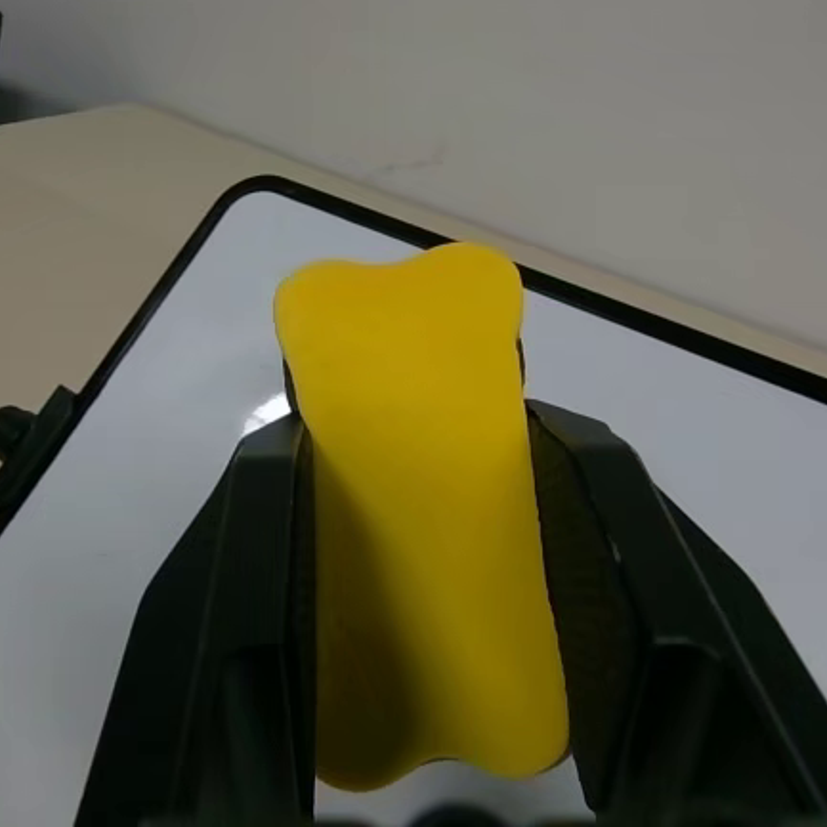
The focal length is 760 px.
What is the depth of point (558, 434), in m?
0.088
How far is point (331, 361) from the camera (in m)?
0.100
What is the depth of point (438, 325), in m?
0.102
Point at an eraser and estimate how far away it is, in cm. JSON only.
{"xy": [423, 505], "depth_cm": 9.2}
